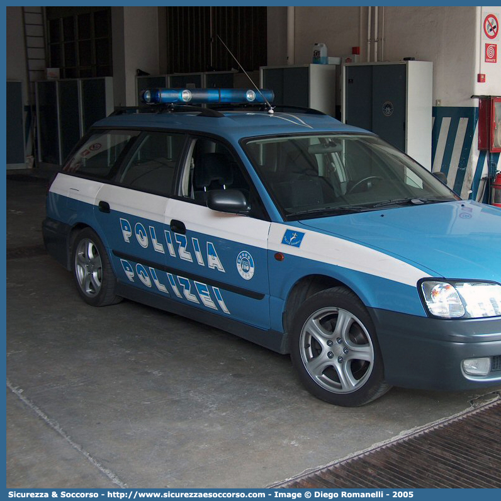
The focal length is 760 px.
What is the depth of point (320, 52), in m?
10.992
